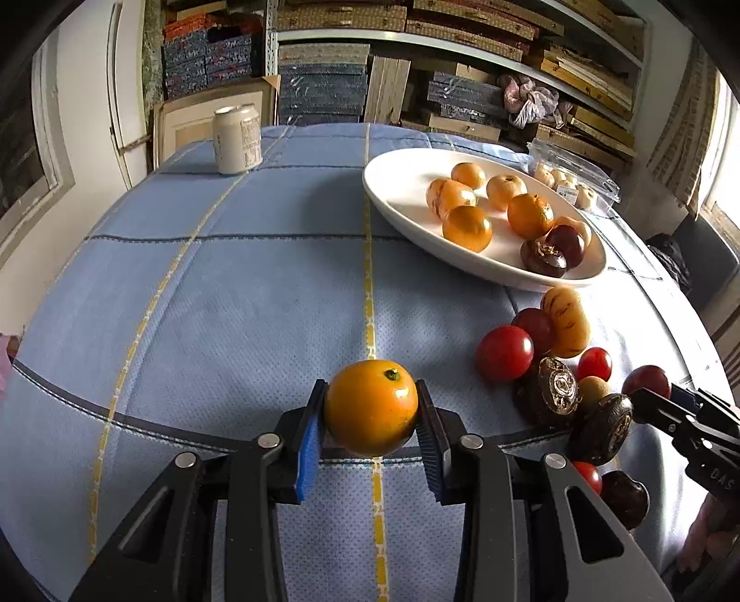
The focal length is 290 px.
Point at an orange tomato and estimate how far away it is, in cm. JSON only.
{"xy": [370, 408], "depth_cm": 9.3}
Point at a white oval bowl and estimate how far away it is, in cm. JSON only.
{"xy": [403, 203], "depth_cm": 25.7}
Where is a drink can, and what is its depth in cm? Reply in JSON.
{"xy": [237, 138], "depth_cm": 26.9}
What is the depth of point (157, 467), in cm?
9.9
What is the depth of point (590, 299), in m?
0.21
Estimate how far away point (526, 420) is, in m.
0.14
